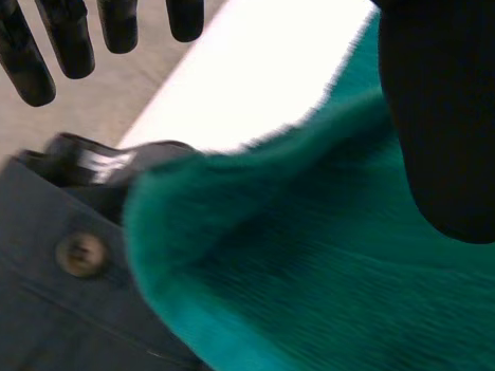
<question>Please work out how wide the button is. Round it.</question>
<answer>2 cm</answer>
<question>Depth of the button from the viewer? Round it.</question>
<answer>17 cm</answer>
